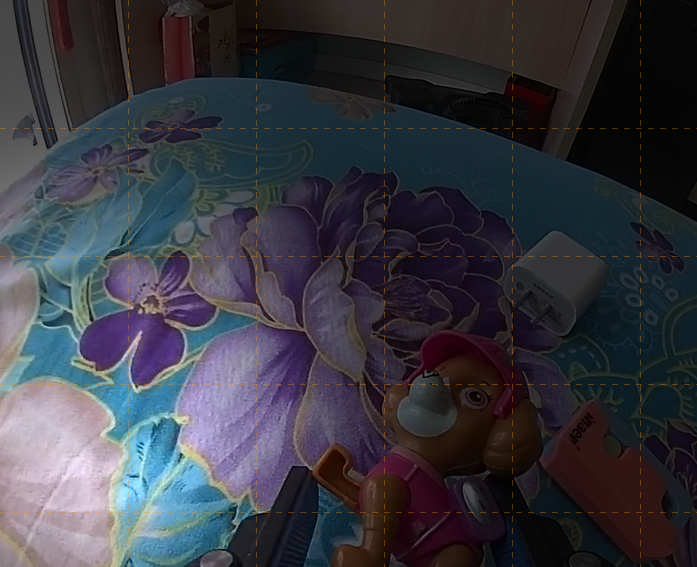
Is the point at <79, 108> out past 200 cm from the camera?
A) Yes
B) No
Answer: B
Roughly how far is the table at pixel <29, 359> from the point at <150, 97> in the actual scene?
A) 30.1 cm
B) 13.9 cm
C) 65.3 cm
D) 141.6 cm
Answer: A
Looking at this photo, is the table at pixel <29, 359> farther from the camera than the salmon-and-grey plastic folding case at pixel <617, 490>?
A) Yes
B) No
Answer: A
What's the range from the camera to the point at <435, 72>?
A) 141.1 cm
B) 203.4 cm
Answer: A
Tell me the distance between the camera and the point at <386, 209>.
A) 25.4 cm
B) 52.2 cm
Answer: A
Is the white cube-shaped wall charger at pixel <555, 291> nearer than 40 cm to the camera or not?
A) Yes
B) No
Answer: A
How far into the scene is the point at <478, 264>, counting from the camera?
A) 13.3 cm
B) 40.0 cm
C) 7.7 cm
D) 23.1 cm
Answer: D
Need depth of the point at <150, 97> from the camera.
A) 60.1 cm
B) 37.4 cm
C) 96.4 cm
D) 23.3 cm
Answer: B
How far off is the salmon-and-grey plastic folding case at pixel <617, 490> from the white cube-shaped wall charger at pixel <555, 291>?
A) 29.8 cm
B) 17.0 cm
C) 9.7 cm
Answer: C
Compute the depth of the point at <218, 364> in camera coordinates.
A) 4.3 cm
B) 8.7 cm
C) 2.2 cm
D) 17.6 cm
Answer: D
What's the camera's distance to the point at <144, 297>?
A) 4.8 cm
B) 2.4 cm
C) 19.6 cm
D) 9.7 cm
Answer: C
